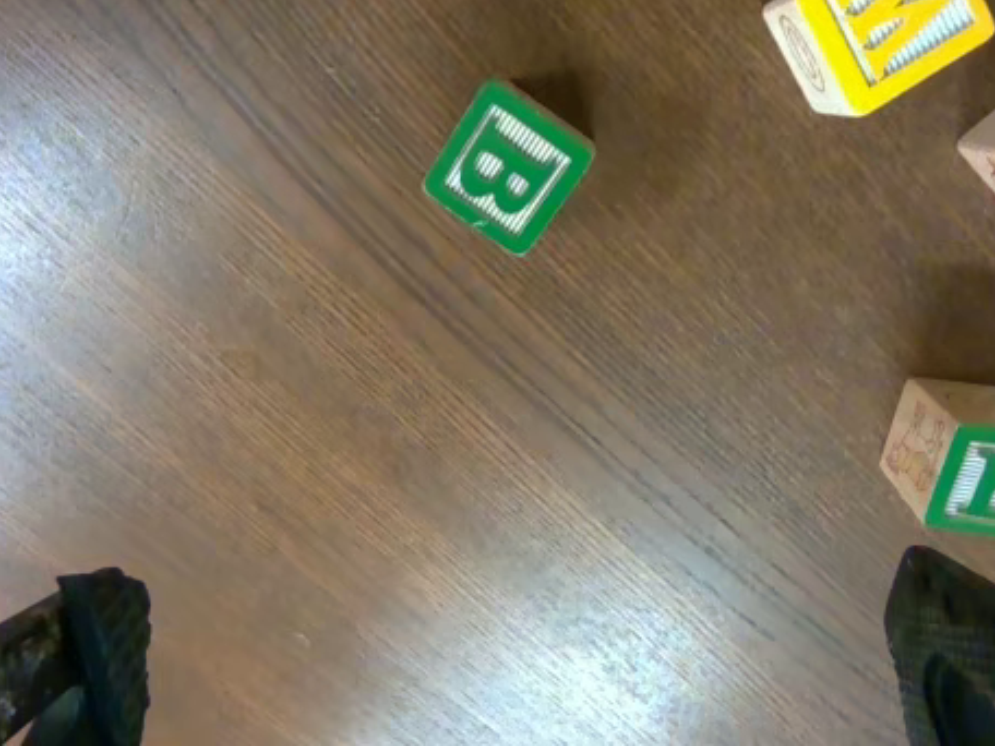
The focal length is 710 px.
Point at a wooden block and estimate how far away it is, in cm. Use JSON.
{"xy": [511, 166], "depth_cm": 16.4}
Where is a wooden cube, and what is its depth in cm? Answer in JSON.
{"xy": [982, 454], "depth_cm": 17.2}
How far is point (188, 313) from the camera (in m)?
0.223
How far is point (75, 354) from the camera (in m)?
0.234
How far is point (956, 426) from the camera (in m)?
0.171
